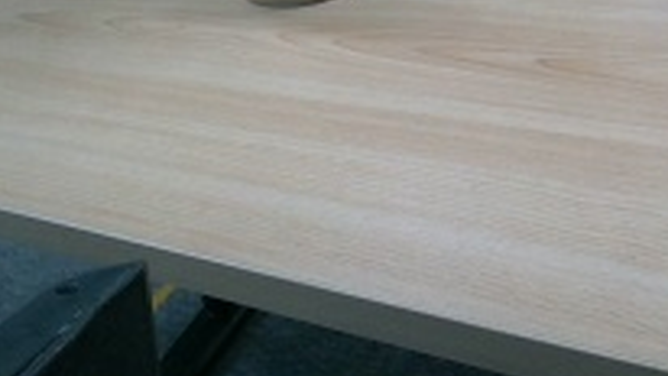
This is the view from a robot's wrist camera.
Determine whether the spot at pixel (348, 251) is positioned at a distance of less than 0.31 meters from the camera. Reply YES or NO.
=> YES.
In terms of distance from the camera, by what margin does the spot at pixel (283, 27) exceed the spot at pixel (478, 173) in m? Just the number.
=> 0.12
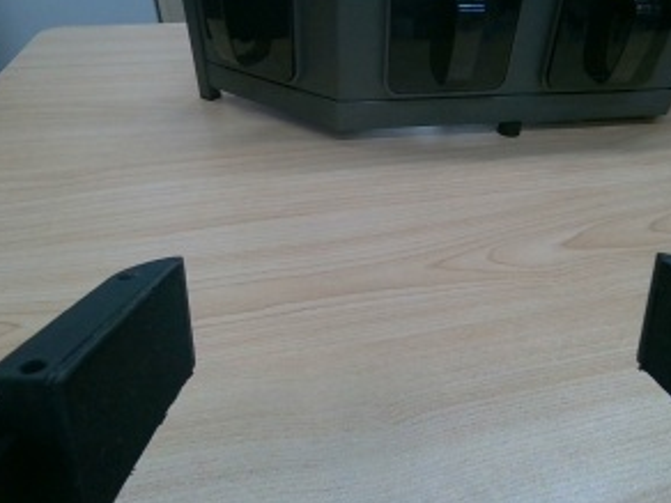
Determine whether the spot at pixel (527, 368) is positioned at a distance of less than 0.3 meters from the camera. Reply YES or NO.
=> YES.
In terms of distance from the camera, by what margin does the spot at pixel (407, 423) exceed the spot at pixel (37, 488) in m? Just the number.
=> 0.11
